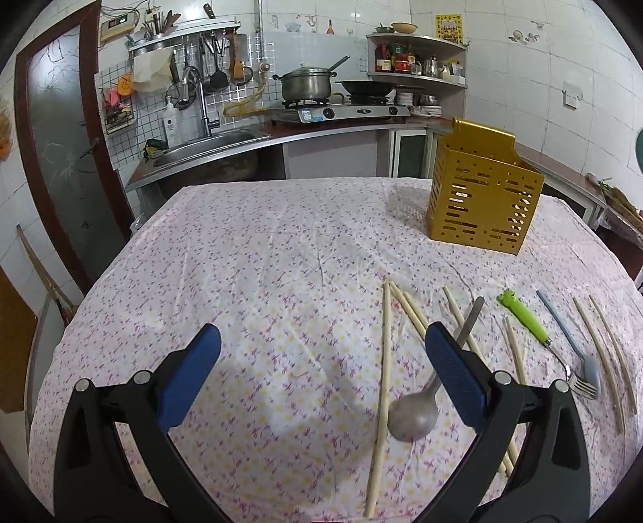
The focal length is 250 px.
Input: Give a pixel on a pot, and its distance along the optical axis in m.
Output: (306, 85), 0.95 meters
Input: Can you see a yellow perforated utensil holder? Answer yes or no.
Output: Yes
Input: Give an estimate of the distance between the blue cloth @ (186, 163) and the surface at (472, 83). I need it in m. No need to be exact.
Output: Not found
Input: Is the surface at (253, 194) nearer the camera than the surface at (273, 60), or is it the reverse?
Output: The surface at (253, 194)
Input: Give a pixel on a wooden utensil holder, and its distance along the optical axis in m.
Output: Not in this picture
